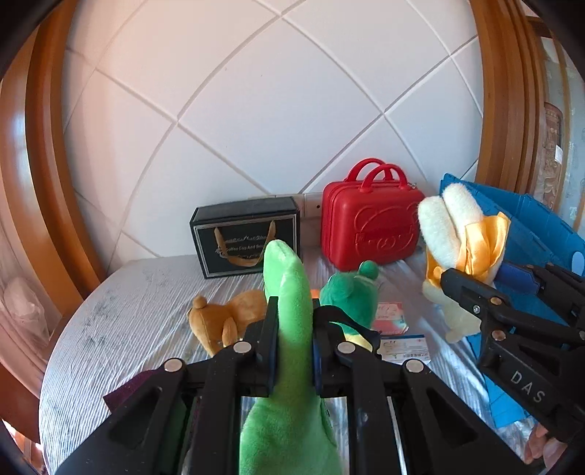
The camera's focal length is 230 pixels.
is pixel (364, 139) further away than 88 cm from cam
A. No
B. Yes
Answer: A.
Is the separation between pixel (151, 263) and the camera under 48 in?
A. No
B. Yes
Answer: B.
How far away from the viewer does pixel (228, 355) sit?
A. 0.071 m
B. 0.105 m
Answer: A.
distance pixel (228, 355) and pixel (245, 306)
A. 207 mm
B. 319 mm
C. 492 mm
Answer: B.
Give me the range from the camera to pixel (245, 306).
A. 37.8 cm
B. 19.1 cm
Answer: A.
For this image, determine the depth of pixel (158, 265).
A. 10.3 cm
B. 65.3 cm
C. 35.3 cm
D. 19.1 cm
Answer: B.
